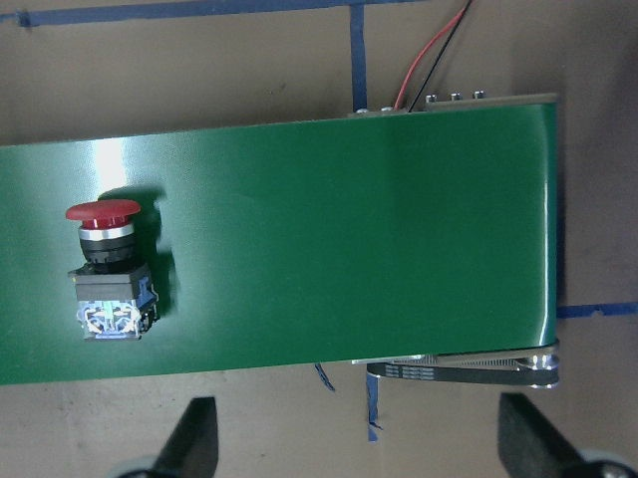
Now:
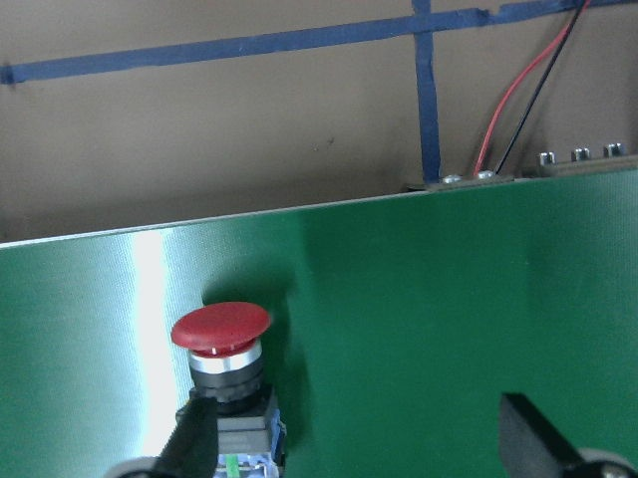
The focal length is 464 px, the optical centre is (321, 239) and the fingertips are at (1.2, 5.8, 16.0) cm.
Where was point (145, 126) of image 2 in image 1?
[133, 67]
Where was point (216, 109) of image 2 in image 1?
[192, 56]
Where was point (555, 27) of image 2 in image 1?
[457, 6]
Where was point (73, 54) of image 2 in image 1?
[79, 5]
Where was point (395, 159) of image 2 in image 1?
[332, 103]
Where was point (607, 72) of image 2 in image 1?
[496, 44]
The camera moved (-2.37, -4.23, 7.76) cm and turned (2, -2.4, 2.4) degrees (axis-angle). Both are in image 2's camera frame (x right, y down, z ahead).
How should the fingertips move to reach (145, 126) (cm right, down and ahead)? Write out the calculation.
Same point in image 1: (133, 67)
Lens distortion: small
Without the rotation = (133, 67) rotated by (-2, 2.4, -2.4) degrees = (151, 95)
Shift in y = 95 − 126 = -31 px
Pixels from centre = 95 − 239 = -144 px
Depth = (focal length × move down − pixels from centre × move ahead) / shift = (464 × (-4.23) − (-144) × 7.76) / (-31) = (-1962.72 − (-1117.44)) / (-31) = -845.28 / (-31) = 27.3 cm
Right of the camera = (x − centre x) × depth / focal length = (145 − 321) × 27.3 / 464 = -10.4 cm
Down from the camera = (y − centre y) × depth / focal length = (126 − 239) × 27.3 / 464 = -6.6 cm
From the fingertips = (right, down, depth) − fingertips = (-10.4, -6.6, 27.3) − (1.2, 5.8, 16.0) = (-11.6, -12.4, 11.3) cm
If I closed now, would that point be between the fingertips? no
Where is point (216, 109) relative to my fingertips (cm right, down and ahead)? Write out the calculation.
Same point in image 1: (192, 56)
Lens distortion: small
Without the rotation = (192, 56) rotated by (-2, 2.4, -2.4) degrees = (207, 81)
Shift in y = 81 − 109 = -28 px
Pixels from centre = 81 − 239 = -158 px
Depth = (focal length × move down − pixels from centre × move ahead) / shift = (464 × (-4.23) − (-158) × 7.76) / (-28) = (-1962.72 − (-1226.08)) / (-28) = -736.64 / (-28) = 26.3 cm
Right of the camera = (x − centre x) × depth / focal length = (216 − 321) × 26.3 / 464 = -6.0 cm
Down from the camera = (y − centre y) × depth / focal length = (109 − 239) × 26.3 / 464 = -7.4 cm
From the fingertips = (right, down, depth) − fingertips = (-6.0, -7.4, 26.3) − (1.2, 5.8, 16.0) = (-7.2, -13.2, 10.3) cm
If I closed now, would that point be between the fingertips? no
